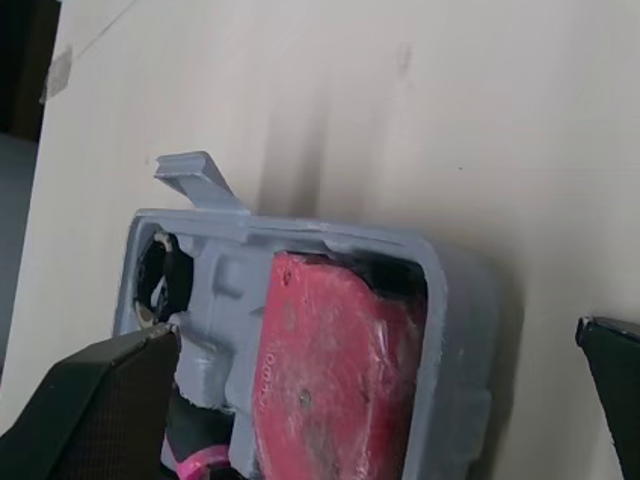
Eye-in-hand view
I'd like the distance from the camera to the surface at x=388, y=369. [inches] Say it as you would aloud.
four inches
Which of these two is further from the camera: the tape measure near x=329, y=402, the surface at x=287, y=193?
the surface at x=287, y=193
Pick the farther one: the surface at x=492, y=71 or the surface at x=612, y=124.
the surface at x=492, y=71
is the surface at x=203, y=206 nearer to camera compared to the surface at x=456, y=30
no
Find out if the surface at x=322, y=444 is farther than 10 inches from the camera
no
Measure the straight-line distance from the surface at x=287, y=193 to the tape measure near x=329, y=402. [inches] Say it as you would aloud.
four inches
Using depth, how far is the surface at x=322, y=444 from the surface at x=388, y=369, in inches? Say it as you would aloud.
one inch
